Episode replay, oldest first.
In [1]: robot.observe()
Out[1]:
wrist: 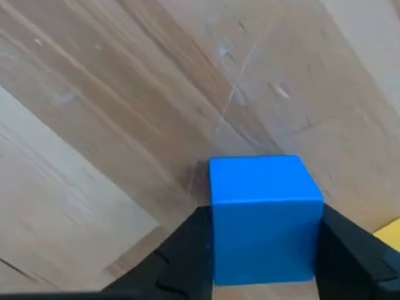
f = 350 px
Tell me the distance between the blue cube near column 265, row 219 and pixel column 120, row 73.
about 6.3 cm

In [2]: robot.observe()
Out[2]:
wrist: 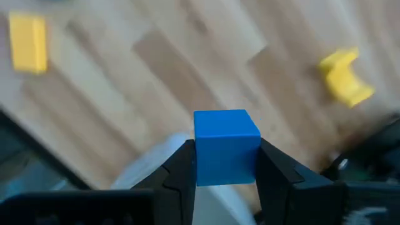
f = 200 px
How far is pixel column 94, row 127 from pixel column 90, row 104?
about 3.2 cm

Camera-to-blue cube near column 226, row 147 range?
about 9.4 cm

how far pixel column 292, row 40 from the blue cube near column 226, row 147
about 21.1 cm

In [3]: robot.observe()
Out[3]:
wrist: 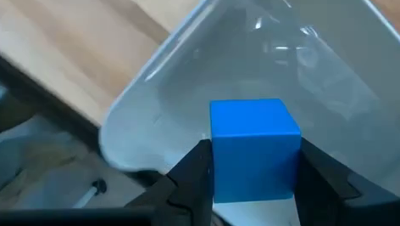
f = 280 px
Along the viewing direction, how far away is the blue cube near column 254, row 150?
about 9.3 cm

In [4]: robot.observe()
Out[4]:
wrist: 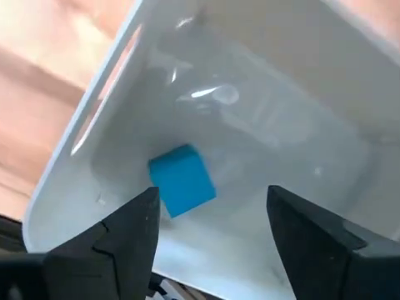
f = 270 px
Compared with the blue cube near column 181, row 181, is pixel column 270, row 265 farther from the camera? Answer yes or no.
yes

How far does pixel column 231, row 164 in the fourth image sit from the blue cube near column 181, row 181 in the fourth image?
about 5.2 cm

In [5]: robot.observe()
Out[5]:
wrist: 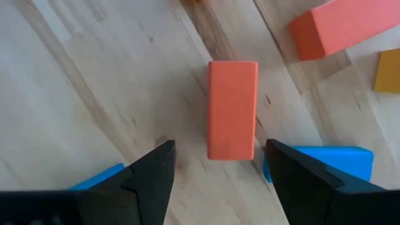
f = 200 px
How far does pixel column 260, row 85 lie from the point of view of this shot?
about 15.1 cm

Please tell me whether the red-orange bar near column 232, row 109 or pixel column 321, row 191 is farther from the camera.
the red-orange bar near column 232, row 109

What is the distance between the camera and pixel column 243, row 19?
about 14.3 cm

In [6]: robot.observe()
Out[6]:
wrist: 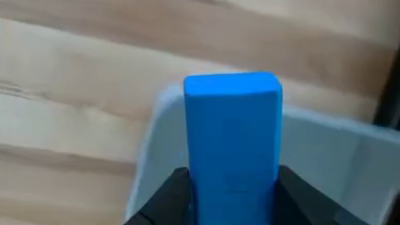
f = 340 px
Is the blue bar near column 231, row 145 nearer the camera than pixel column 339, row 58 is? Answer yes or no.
yes

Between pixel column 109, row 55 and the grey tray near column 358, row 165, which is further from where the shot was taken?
the grey tray near column 358, row 165

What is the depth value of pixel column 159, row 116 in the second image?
about 27.4 cm

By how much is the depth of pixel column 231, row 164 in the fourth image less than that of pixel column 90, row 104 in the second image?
7.8 cm

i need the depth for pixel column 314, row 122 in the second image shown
about 28.1 cm

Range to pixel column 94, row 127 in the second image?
about 27.6 cm

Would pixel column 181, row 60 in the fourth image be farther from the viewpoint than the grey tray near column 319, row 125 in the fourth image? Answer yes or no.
no

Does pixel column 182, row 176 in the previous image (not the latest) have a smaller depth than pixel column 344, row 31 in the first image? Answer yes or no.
no

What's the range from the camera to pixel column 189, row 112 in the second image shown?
about 27.3 cm

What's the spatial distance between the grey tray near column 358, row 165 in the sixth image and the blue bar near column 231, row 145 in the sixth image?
about 24.4 cm

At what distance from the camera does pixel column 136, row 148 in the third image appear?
about 16.1 cm

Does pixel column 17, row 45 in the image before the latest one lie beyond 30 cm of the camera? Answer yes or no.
no

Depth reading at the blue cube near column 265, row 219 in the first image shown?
about 9.3 cm

